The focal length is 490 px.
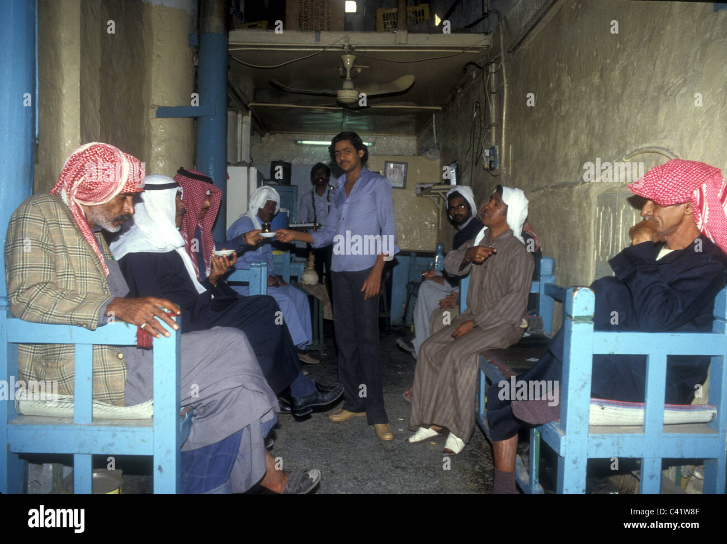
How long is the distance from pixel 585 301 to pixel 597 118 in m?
1.87

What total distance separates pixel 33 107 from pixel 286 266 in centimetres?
335

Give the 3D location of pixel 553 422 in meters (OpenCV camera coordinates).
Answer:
(0.68, 0.54, 1.73)

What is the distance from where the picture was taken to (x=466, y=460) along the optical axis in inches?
112

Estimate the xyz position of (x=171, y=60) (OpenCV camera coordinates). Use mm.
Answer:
(-1930, -2133, 4906)

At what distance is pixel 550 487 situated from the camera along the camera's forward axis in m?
2.53

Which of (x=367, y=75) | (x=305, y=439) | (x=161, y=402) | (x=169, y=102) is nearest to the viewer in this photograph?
(x=161, y=402)

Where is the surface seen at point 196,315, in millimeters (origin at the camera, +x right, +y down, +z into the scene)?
(-930, 241, 2703)

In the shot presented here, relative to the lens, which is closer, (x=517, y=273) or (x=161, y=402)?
(x=161, y=402)

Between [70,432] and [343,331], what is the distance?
6.00 feet

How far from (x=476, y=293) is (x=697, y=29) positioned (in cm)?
181

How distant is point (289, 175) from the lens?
8594mm

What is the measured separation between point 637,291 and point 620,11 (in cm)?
182

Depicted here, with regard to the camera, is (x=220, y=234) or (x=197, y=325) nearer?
(x=197, y=325)

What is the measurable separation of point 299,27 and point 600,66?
12.1 feet

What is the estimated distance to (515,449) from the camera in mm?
2260

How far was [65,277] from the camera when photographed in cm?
177

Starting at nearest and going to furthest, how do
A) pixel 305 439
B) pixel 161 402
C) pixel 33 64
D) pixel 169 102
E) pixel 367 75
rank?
1. pixel 161 402
2. pixel 33 64
3. pixel 305 439
4. pixel 169 102
5. pixel 367 75

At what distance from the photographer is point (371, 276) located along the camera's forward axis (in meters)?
3.08

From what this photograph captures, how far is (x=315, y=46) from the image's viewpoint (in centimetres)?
535

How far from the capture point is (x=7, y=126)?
182 cm

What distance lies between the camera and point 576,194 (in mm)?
3205

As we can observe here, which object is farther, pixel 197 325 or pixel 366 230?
pixel 366 230
